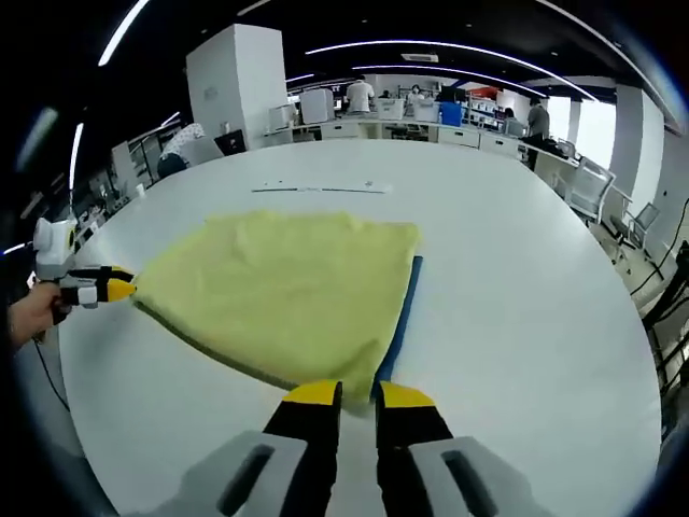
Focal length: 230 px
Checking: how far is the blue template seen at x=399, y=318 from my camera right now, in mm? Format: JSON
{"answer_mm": 169}
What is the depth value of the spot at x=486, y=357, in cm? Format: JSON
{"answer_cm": 14.0}
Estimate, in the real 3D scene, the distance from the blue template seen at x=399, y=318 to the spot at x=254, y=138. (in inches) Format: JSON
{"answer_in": 113.3}
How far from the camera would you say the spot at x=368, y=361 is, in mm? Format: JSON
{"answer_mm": 132}
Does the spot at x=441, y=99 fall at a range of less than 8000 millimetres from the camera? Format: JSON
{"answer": true}
